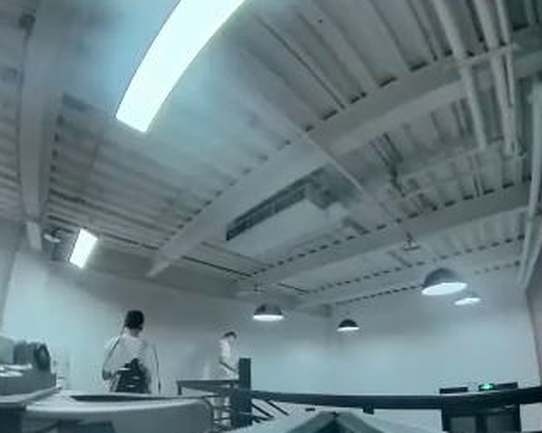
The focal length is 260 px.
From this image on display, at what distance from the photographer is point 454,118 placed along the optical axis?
1858 millimetres

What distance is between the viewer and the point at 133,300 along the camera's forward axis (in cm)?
435.0

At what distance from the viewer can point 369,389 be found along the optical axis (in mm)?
5536

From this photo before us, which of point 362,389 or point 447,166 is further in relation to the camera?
point 362,389

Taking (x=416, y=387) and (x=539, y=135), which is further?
(x=416, y=387)

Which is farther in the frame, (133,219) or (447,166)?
(133,219)

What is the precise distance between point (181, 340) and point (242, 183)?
3.45m

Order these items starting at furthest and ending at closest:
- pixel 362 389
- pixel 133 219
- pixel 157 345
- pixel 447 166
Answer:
1. pixel 362 389
2. pixel 157 345
3. pixel 133 219
4. pixel 447 166

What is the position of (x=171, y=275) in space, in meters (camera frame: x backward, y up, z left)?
(-4.956, -1.061, 1.958)

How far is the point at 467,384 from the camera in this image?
3914 millimetres

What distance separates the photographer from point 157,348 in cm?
421.2

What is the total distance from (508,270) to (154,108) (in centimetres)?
696.6

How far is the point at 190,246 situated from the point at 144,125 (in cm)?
223.1

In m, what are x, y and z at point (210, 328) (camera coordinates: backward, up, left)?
(-4.985, -2.191, 1.308)

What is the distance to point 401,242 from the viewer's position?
315.2 centimetres

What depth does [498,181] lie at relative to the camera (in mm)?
2342

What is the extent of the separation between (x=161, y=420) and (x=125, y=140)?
2761 millimetres

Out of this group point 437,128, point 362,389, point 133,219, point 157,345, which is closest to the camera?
point 437,128

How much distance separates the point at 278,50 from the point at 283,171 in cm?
93.5

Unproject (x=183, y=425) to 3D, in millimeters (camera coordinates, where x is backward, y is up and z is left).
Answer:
(-122, -117, 60)

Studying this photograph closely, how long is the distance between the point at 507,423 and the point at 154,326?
26.611ft

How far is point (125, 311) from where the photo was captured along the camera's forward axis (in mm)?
4178

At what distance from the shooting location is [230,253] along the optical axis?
14.701ft
